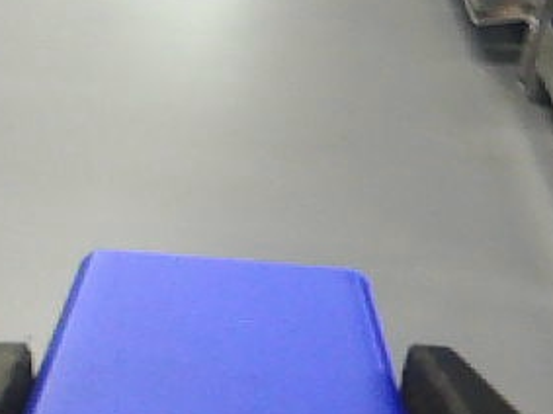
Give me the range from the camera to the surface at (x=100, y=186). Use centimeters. 175.0 cm
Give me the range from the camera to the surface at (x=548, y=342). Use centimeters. 153.3 cm
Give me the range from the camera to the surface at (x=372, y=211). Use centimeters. 175.4 cm
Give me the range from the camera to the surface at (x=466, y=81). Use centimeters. 212.7 cm
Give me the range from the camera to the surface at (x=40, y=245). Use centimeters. 161.8 cm
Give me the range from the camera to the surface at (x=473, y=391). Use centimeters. 11.8 cm
